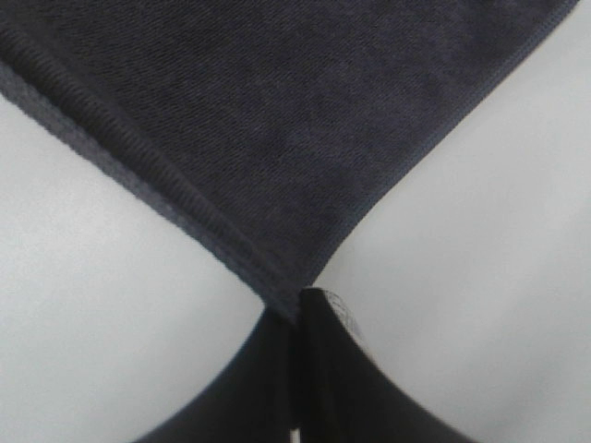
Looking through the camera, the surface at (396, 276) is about 18.6 centimetres away.
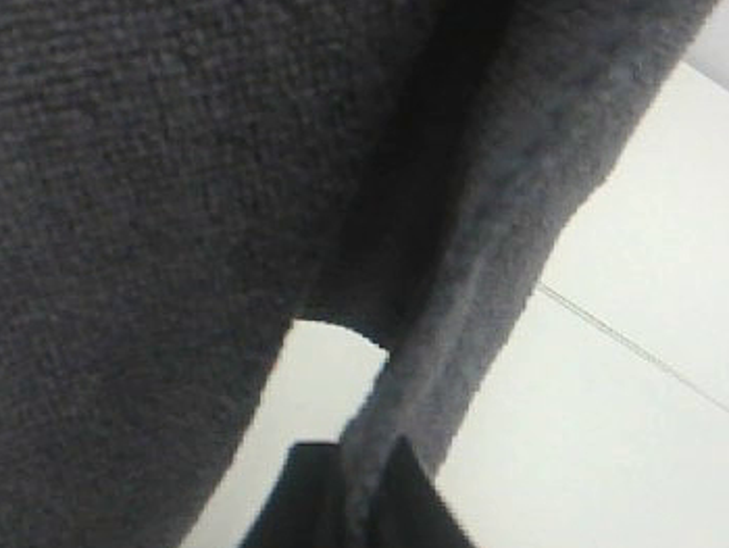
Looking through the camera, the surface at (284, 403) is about 29.6 centimetres away.
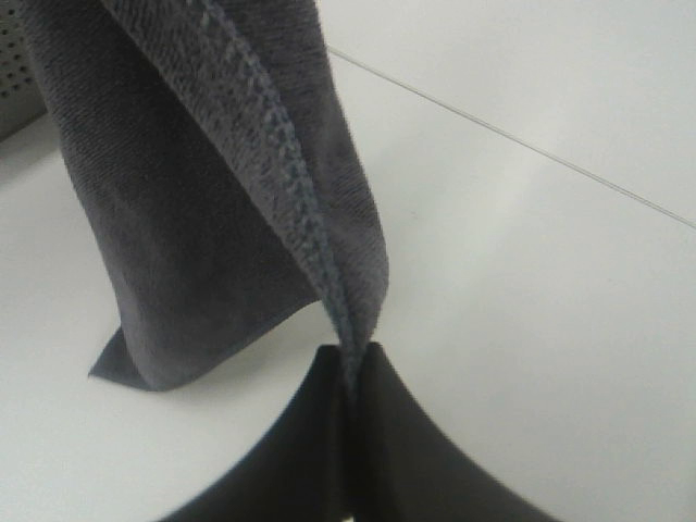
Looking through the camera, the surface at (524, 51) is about 50.3 centimetres away.
